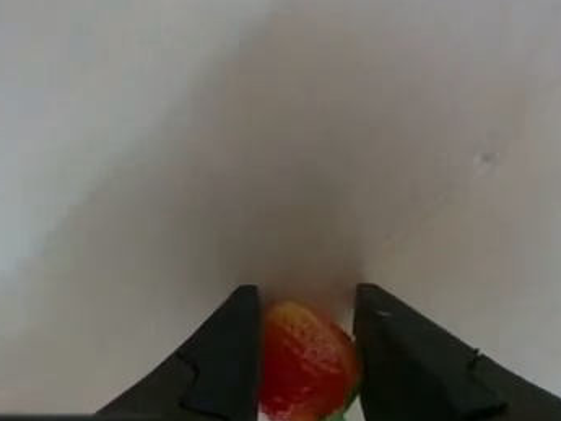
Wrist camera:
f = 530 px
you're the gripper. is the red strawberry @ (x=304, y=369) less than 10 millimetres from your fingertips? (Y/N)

N

